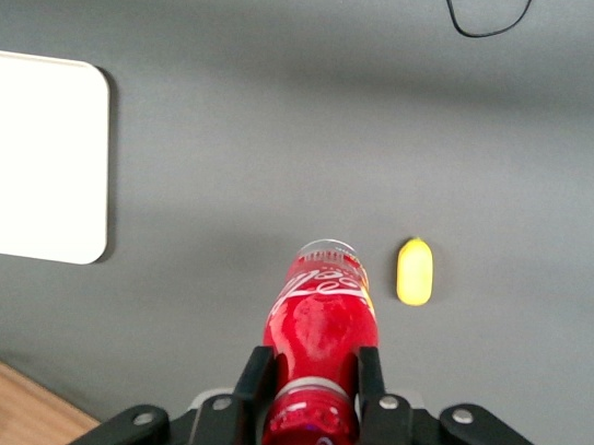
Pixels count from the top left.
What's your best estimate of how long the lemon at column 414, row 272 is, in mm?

87

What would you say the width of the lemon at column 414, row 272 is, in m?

0.046

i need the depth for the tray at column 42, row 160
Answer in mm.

561

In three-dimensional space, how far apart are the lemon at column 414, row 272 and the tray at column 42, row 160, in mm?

515

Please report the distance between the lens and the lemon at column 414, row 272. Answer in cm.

52.7

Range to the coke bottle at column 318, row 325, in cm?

15.1

